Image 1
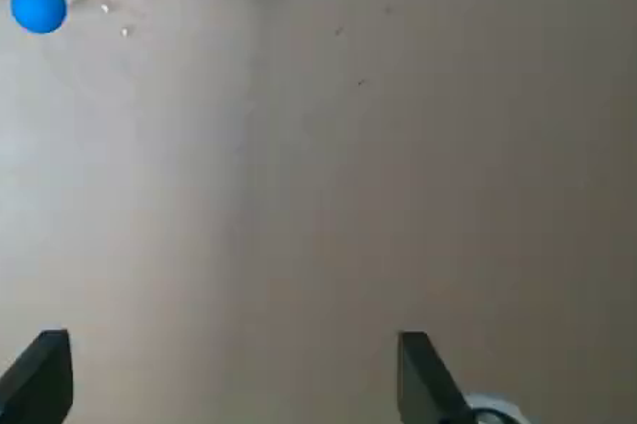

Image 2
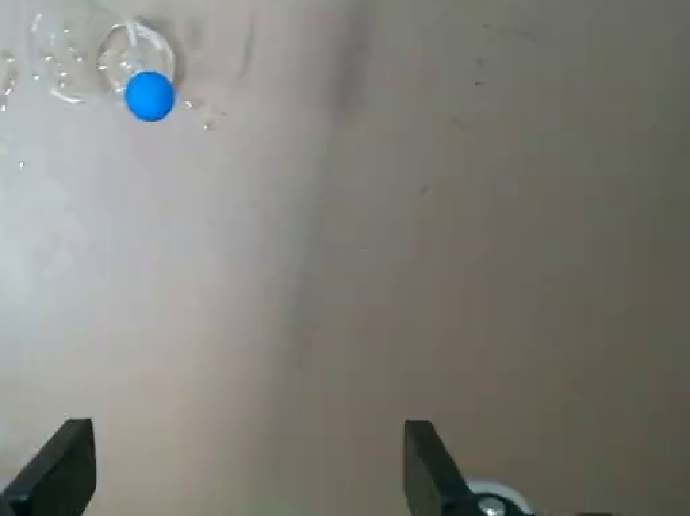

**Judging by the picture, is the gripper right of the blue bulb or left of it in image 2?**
right

